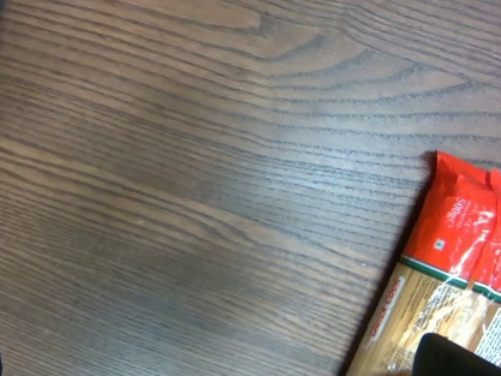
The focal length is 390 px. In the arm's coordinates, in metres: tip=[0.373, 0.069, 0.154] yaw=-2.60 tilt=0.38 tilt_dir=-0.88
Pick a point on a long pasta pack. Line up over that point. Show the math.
Long pasta pack: pixel (481, 266)
Spot straight below the gripper: (215, 249)
Error right in the image ~ 0.151 m
Error up in the image ~ -0.002 m
Image right, in the arm's axes = (cos(yaw), sin(yaw)) = (cos(-2.60), sin(-2.60)) = (-0.857, -0.516)
Image up, in the arm's axes = (-sin(yaw), cos(yaw)) = (0.516, -0.857)
Move = error right * image right + error up * image up = 0.151 * (-0.857, -0.516) + (-0.002) * (0.516, -0.857) = (-0.130, -0.076) m
Goal = tip + move = (0.373, 0.069) + (-0.130, -0.076) = (0.243, -0.007) m
Length of the move = sqrt((-0.130)**2 + (-0.076)**2) = 0.151 m
Already lined up (within 0.02 m)? 0.151 >= 0.02, so no
